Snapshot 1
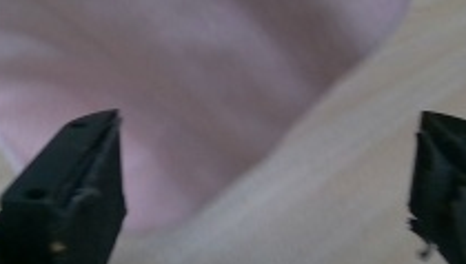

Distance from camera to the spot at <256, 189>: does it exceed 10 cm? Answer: Yes.
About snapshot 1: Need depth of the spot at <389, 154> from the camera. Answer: 21.8 cm.
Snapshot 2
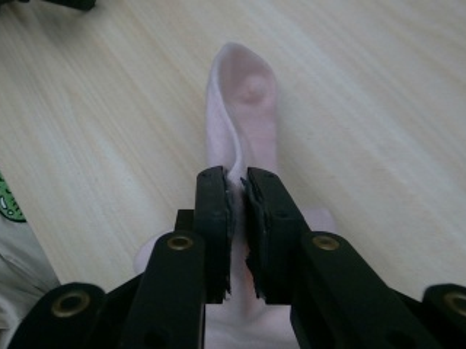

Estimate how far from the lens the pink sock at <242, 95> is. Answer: 17.4 cm.
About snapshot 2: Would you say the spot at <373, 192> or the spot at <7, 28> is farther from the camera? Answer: The spot at <7, 28>.
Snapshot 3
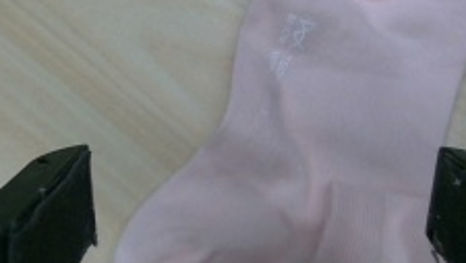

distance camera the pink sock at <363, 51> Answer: 16.7 cm.
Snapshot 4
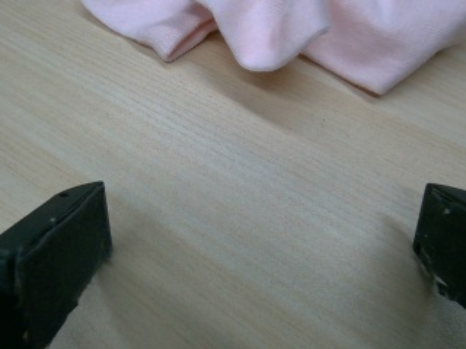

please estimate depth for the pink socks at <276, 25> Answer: 11.1 cm.
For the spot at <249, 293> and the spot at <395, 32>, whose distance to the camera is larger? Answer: The spot at <395, 32>.
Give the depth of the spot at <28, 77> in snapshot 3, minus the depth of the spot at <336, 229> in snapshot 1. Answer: -2.6 cm.
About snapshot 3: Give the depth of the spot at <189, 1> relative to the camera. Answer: 17.2 cm.
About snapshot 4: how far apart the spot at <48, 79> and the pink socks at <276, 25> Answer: 9.4 cm.
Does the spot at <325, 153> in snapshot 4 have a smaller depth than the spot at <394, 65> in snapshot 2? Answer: Yes.
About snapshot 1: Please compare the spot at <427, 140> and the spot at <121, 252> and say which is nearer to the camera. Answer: The spot at <427, 140>.
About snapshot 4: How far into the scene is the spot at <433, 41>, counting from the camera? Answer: 11.6 cm.
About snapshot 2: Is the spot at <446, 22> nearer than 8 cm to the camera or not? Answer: No.
